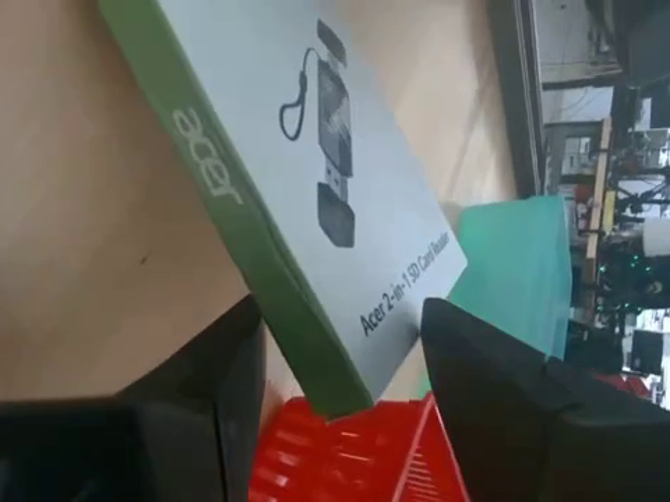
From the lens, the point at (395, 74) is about 22 cm away.
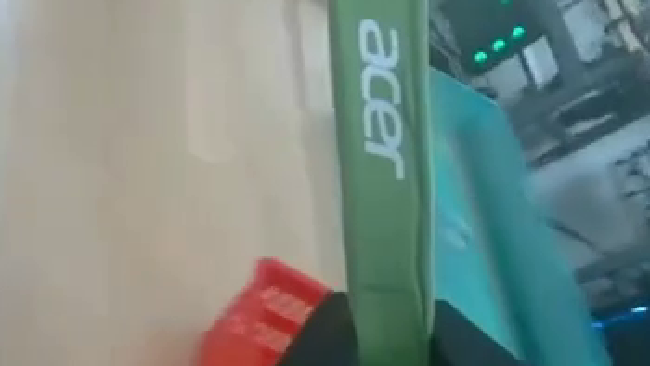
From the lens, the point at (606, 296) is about 278 cm away.
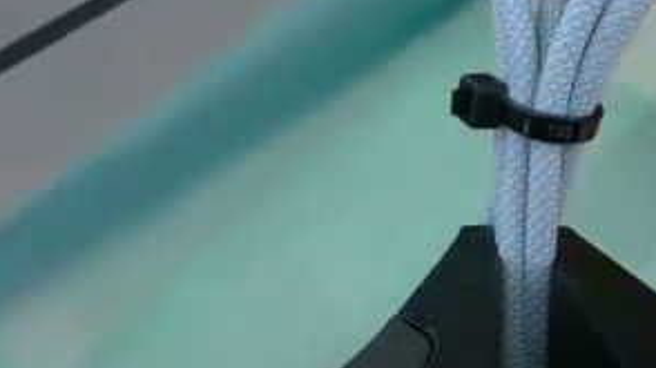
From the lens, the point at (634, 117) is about 29 cm away.
